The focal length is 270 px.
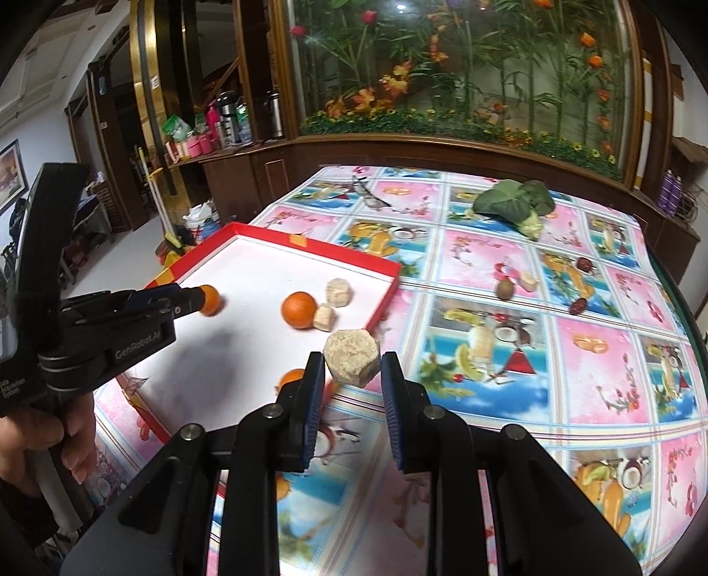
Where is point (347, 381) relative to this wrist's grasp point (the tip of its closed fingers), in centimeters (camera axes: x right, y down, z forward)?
(-0.3, 0.4, -1.0)

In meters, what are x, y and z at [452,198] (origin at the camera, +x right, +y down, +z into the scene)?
(0.178, -0.164, 0.434)

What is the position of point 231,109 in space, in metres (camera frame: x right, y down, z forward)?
(-0.729, -1.114, 1.268)

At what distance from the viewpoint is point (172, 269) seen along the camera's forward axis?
28.8cm

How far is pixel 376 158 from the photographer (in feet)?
3.77

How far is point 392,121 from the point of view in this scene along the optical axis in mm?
1054

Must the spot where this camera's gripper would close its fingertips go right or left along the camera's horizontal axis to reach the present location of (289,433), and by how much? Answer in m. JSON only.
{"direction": "left", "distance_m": 0.019}

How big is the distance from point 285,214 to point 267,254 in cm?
12.5

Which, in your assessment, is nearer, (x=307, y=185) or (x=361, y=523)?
(x=361, y=523)

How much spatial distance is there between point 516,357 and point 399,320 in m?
0.12

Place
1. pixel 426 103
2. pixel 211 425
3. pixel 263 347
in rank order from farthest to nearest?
1. pixel 426 103
2. pixel 263 347
3. pixel 211 425

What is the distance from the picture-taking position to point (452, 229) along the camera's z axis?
1.212ft

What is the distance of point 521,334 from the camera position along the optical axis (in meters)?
0.22

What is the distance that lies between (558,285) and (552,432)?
19.2 centimetres

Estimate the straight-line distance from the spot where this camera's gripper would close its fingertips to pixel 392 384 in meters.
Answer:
0.04

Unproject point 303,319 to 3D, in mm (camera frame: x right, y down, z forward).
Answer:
(-39, 23, 225)

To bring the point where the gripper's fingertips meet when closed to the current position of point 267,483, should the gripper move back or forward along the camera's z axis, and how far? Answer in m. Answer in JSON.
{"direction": "back", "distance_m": 0.078}

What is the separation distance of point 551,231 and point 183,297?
50.2 centimetres

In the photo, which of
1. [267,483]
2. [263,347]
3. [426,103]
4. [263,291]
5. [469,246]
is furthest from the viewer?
[426,103]

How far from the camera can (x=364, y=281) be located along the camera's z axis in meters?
0.29

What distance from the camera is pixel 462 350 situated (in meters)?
0.22

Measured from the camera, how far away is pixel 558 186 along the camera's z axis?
2.857 ft

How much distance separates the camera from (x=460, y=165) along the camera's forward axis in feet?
3.36

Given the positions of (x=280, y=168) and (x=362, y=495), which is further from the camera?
(x=280, y=168)

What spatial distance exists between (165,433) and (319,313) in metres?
0.17

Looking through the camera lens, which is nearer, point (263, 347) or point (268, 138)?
point (263, 347)

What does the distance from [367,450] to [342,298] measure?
13.9 centimetres
